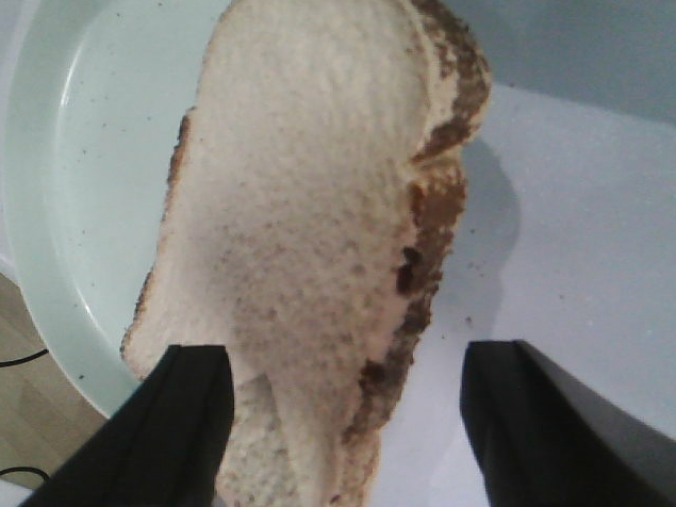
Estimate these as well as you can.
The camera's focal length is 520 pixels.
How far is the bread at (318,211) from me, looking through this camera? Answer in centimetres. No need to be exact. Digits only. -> 13
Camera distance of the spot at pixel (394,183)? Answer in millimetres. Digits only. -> 113
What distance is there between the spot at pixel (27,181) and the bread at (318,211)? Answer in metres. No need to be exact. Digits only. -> 0.16
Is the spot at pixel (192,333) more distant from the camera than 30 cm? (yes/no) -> No.
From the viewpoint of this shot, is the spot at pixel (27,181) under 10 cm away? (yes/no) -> No.
